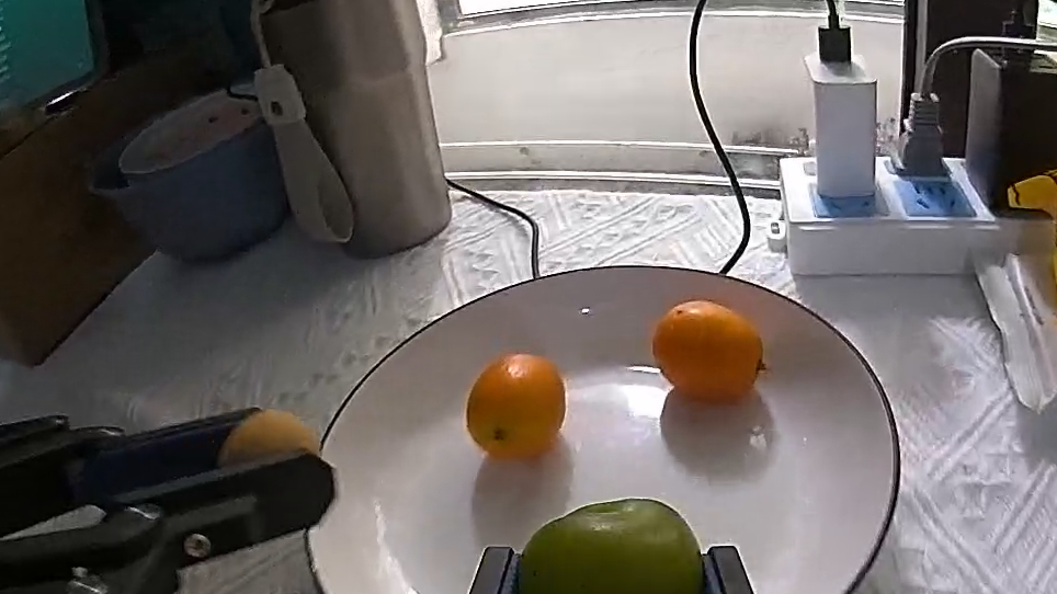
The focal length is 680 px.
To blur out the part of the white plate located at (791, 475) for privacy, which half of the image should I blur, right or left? Right
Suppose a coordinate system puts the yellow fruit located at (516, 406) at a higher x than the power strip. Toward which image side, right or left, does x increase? Left
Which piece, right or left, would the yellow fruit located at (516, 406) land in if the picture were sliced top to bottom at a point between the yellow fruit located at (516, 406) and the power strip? Left
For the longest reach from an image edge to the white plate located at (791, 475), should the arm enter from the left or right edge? Left
